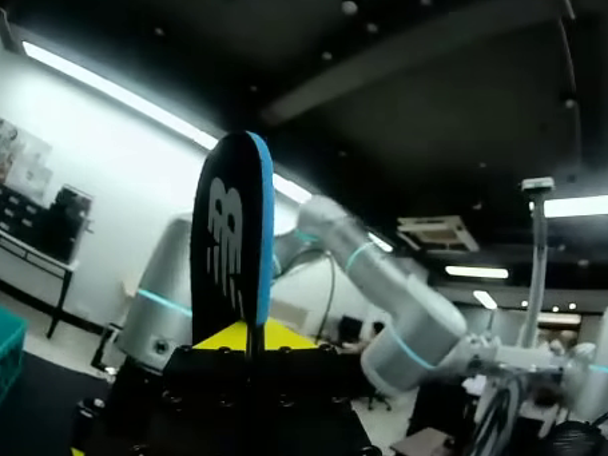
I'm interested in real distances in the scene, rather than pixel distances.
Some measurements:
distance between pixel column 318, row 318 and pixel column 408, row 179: 242 cm.
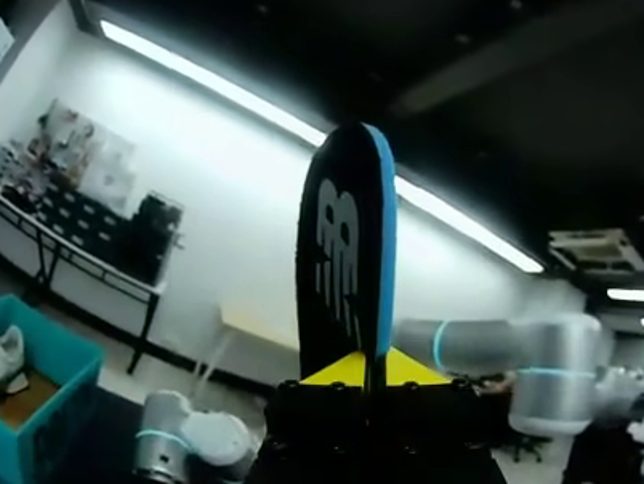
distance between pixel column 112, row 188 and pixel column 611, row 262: 531 cm.
